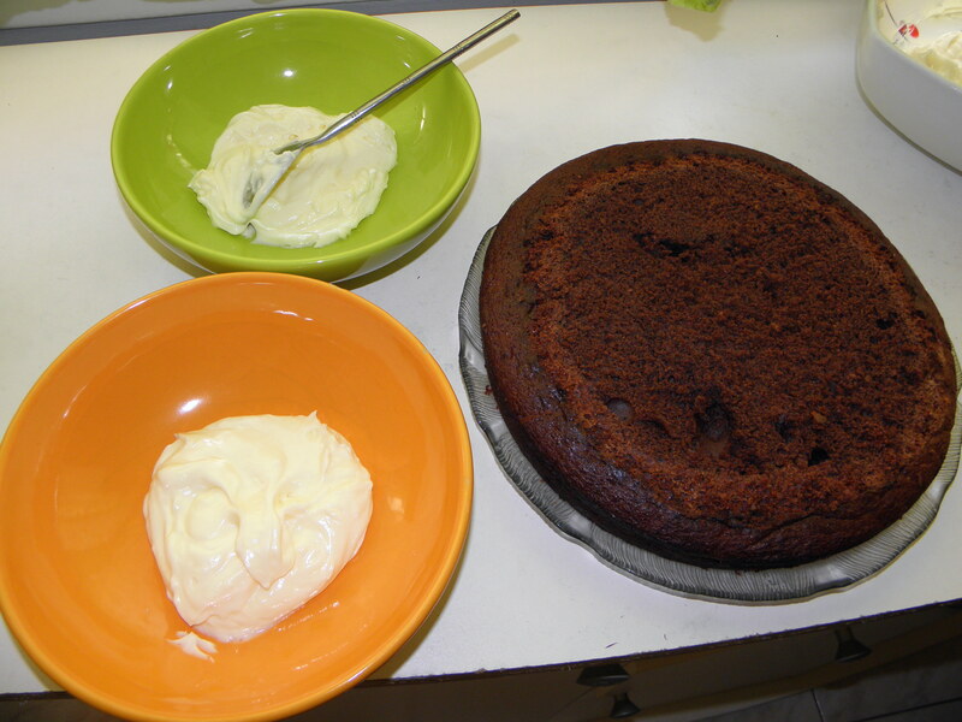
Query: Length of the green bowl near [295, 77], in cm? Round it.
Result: The length of the green bowl near [295, 77] is about 20 cm.
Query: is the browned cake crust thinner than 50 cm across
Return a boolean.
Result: true
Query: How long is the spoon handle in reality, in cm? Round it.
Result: The overall length of the spoon handle works out to 15 cm.
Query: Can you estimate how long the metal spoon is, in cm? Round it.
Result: End to end, the metal spoon spans about 17 cm.
